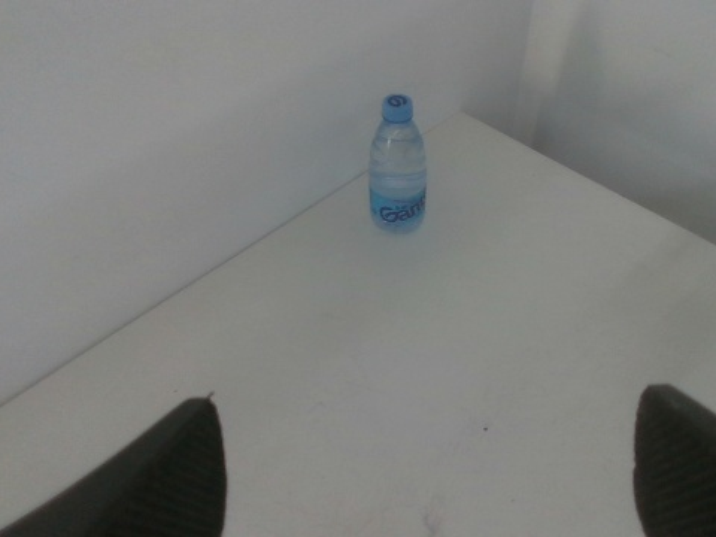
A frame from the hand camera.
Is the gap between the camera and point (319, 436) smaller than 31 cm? no
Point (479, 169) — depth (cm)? 87 cm
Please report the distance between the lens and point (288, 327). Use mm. 713 mm
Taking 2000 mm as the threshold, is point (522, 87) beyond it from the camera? no
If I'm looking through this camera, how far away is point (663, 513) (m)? 0.10 m
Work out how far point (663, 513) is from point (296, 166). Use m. 0.70 m
